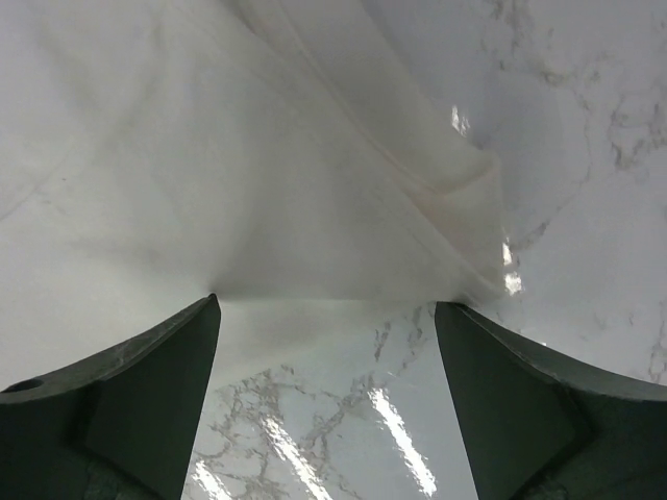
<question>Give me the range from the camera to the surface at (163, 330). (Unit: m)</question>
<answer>0.111 m.</answer>
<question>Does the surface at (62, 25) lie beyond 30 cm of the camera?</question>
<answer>No.</answer>
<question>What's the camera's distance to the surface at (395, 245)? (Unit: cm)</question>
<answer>14.3 cm.</answer>
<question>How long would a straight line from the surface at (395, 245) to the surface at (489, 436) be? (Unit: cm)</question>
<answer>6.7 cm.</answer>
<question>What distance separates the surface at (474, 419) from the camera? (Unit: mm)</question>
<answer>111 mm.</answer>
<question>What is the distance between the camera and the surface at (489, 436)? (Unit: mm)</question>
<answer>101 mm.</answer>
